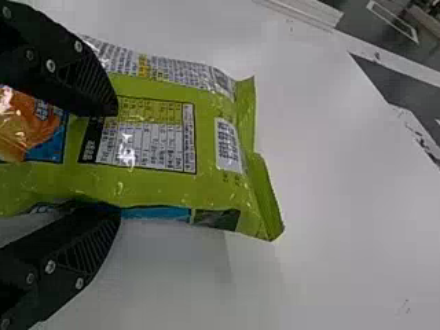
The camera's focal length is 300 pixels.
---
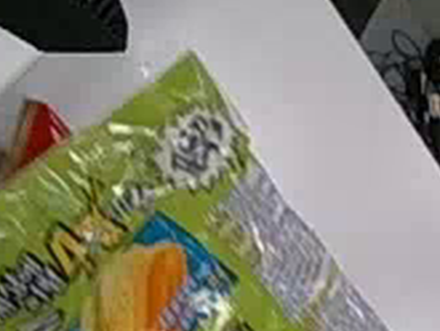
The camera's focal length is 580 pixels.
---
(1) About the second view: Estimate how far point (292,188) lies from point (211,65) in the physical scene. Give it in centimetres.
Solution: 11.0
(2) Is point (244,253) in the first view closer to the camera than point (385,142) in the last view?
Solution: yes
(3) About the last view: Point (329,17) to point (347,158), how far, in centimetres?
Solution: 12.9
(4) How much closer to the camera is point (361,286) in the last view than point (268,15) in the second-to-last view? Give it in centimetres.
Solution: 9.0
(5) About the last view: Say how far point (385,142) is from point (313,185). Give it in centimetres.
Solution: 12.1
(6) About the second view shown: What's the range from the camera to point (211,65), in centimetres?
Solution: 41.3
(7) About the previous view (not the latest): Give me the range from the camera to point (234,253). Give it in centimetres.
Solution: 21.2
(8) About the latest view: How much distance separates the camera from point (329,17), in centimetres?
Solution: 52.1
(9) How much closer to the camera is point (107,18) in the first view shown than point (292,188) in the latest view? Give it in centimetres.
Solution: 10.2
